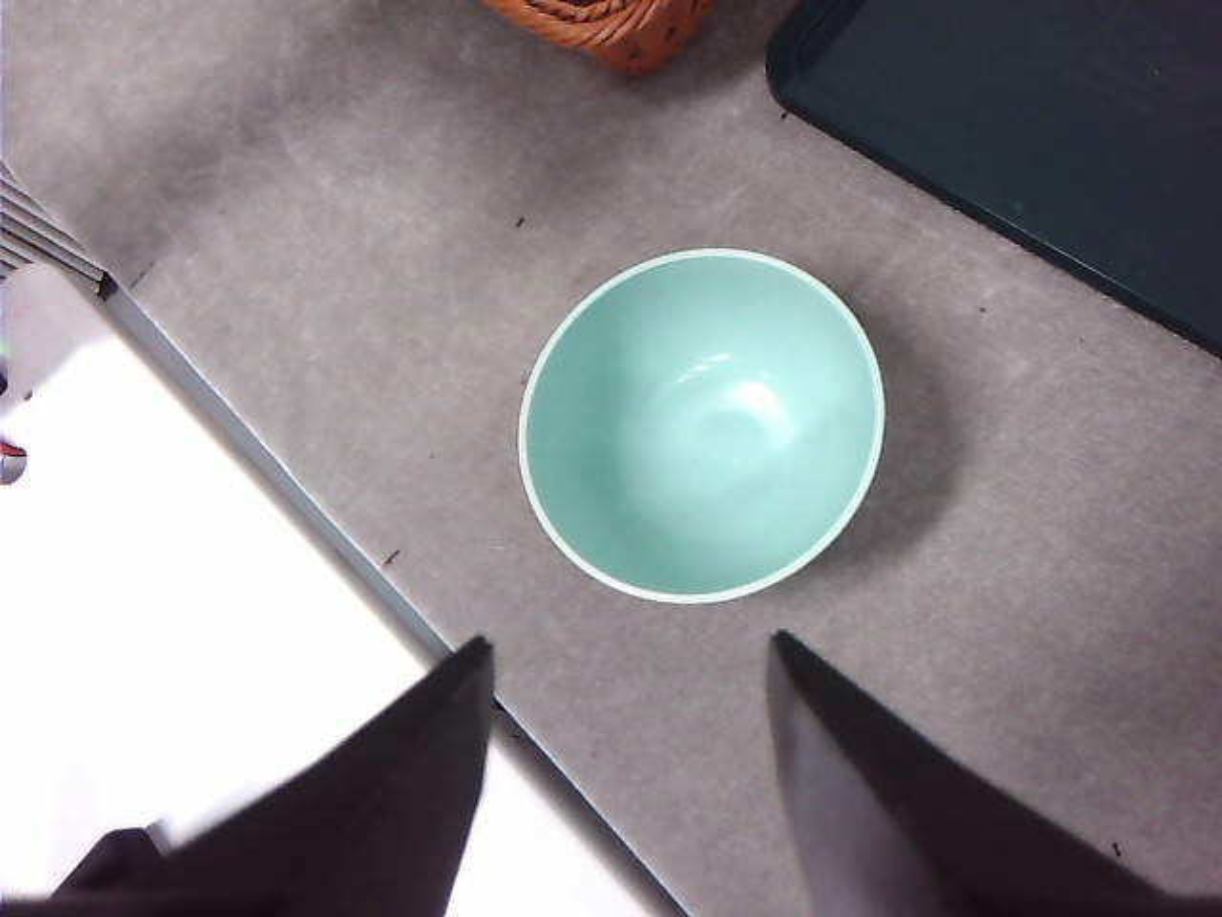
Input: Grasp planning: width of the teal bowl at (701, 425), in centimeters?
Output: 12.0 centimeters.
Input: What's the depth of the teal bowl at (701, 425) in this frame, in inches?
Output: 13.0 inches.
